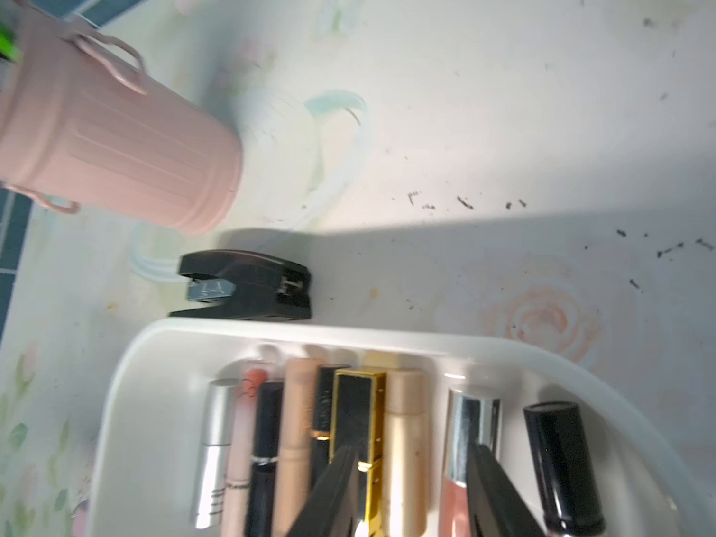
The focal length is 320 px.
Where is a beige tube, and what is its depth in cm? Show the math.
Pixel: (407, 457)
Opposite edges: (383, 453), (428, 454)
Apparent size = √((428 - 383)² + (454 - 453)²) = 45 px
Physical size ≈ 1.9 cm
Distance from the camera = focal length · physical size / apparent size = 320 · 1.9 / 45 = 13.5 cm
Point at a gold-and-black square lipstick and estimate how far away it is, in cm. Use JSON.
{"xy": [359, 387], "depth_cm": 14.1}
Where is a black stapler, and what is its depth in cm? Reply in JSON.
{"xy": [252, 285], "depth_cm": 18.9}
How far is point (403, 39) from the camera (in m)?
0.201
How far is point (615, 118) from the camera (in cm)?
14.1
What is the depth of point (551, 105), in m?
0.154
